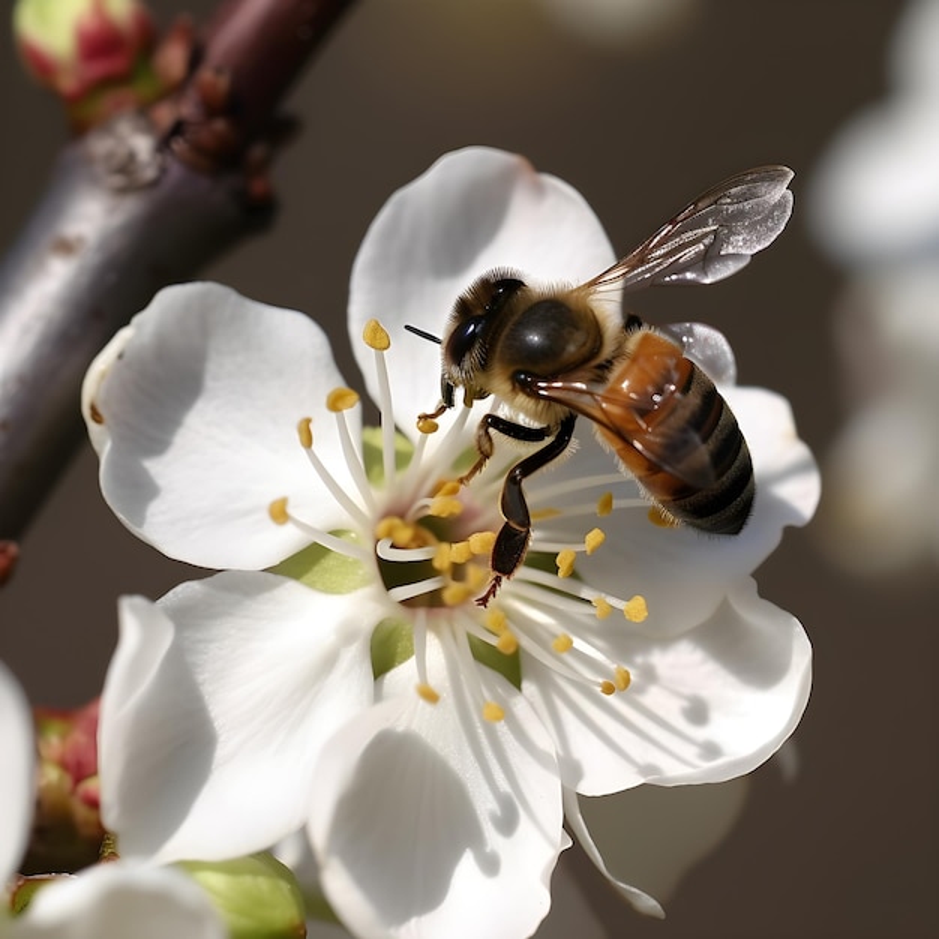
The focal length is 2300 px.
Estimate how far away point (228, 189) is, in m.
0.099
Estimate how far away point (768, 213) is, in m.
0.093
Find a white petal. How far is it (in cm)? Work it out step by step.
Pixel: (227, 713)
Opposite edges: (122, 854), (314, 593)
Size in the image = √((314 − 122)² + (854 − 593)²) = 324 px
Real size ≈ 1.2 cm
Distance = focal length × real size / size in the image = 2300 × 1.2 / 324 = 8.5 cm
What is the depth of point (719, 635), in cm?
9.5
